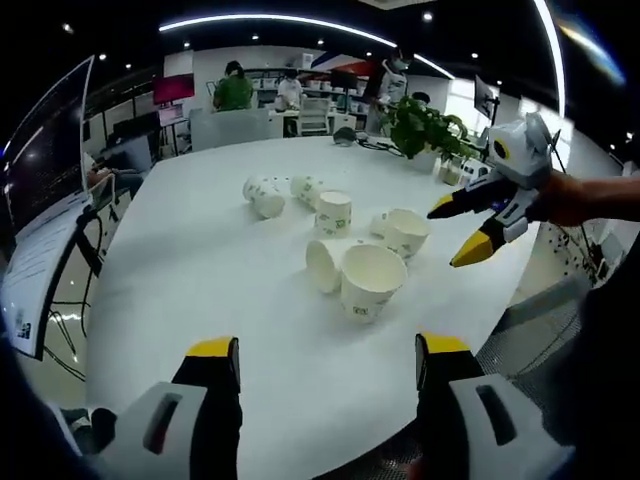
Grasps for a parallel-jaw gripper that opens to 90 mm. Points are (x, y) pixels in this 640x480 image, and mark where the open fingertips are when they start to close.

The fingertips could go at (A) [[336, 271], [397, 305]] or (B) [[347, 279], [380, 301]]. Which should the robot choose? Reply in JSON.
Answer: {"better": "A", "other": "too_narrow"}

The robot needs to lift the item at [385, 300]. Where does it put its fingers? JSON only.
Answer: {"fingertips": [[338, 265], [403, 297]]}

